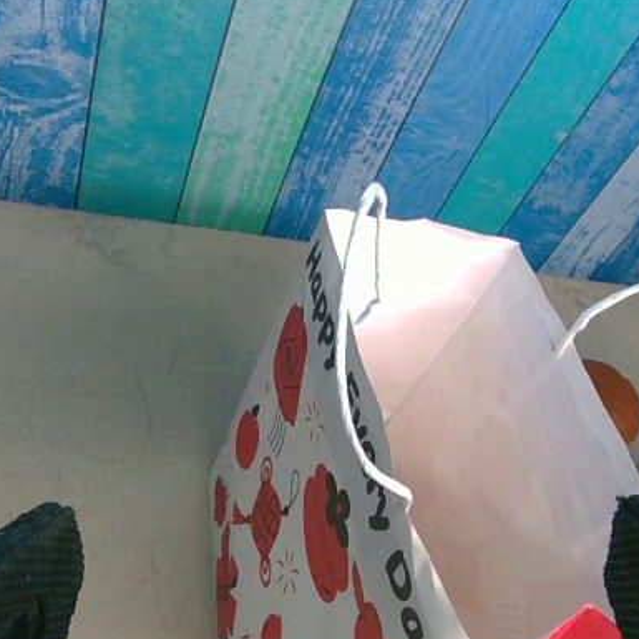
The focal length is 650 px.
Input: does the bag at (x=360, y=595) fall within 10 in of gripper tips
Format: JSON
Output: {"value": true}
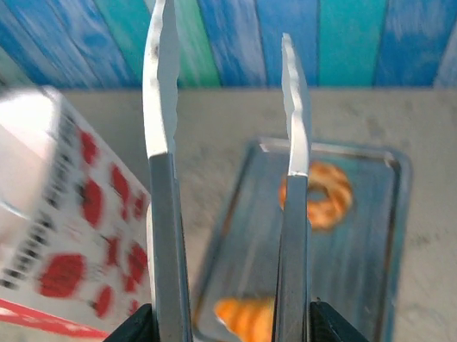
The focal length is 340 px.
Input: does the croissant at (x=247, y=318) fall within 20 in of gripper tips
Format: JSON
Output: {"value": true}
